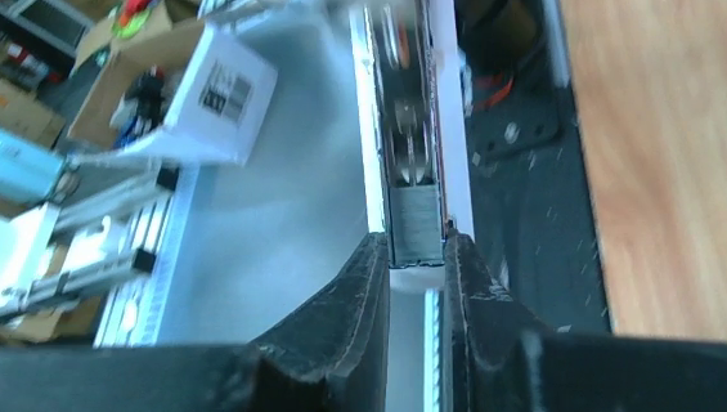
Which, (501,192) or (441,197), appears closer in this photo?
(441,197)

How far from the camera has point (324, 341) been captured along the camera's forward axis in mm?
79

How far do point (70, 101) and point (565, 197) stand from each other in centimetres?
419.1

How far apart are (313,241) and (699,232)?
322 millimetres

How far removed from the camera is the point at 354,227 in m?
0.49

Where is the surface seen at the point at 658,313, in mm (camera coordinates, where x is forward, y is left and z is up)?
(308, -171, -63)

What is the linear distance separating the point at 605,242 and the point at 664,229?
37mm

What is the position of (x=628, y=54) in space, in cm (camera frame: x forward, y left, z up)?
(39.0, -19.8, 11.3)

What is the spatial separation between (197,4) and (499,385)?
124.25 inches

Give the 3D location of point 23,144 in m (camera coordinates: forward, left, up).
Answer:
(3.218, 1.877, 0.345)

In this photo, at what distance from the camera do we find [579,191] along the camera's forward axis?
0.37 metres

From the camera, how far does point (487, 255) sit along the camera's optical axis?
1.282ft

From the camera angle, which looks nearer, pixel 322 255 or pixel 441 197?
pixel 441 197

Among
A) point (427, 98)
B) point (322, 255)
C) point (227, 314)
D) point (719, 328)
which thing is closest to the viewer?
point (427, 98)

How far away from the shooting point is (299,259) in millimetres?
522

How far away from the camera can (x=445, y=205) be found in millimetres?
131

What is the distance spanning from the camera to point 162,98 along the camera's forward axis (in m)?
0.68

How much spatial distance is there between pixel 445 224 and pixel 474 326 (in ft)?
0.16

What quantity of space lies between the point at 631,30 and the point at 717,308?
0.22m

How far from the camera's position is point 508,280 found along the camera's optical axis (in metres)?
0.37

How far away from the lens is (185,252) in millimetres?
649

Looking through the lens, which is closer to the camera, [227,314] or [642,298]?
[642,298]

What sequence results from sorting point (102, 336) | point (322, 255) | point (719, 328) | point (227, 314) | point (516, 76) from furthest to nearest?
point (102, 336), point (227, 314), point (322, 255), point (516, 76), point (719, 328)
